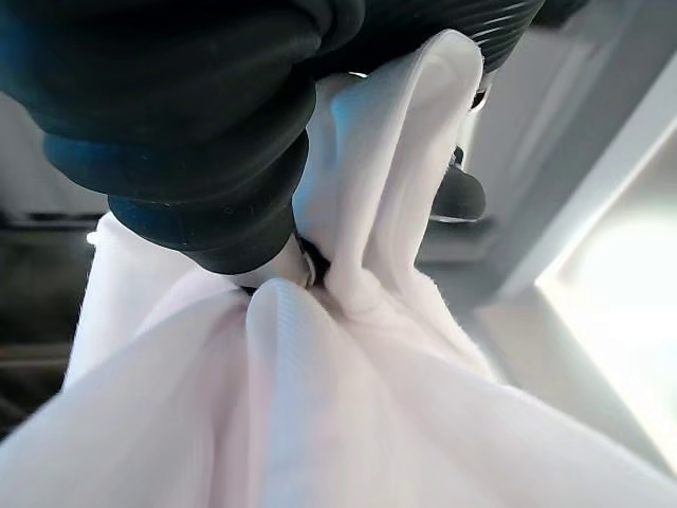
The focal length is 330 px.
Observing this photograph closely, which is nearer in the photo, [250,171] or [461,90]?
[250,171]

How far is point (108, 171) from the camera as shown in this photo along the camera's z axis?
5.3cm

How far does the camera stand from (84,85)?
0.043m

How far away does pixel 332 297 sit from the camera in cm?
9.3

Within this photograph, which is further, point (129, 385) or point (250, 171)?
point (129, 385)

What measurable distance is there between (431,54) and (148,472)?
0.111 m

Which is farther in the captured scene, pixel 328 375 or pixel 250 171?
pixel 328 375

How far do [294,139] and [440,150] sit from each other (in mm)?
43

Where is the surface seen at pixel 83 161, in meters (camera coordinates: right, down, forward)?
(-0.038, -0.017, 0.053)

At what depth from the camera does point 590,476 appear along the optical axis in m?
0.072

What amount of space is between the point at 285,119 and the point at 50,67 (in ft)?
0.110

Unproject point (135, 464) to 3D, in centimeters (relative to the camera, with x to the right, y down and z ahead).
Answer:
(-4.0, 4.2, 7.2)

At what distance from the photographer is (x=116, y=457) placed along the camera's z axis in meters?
0.072

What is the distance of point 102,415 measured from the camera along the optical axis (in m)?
0.076

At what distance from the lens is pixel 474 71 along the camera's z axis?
3.12 inches

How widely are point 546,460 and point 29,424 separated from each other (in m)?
0.114

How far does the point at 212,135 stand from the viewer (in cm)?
5.2

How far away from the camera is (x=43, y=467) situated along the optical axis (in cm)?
6.6

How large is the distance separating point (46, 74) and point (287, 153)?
0.039 m

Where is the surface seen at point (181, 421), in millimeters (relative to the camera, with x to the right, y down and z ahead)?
(-33, 36, 79)

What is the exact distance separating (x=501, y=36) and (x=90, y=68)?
0.283 ft
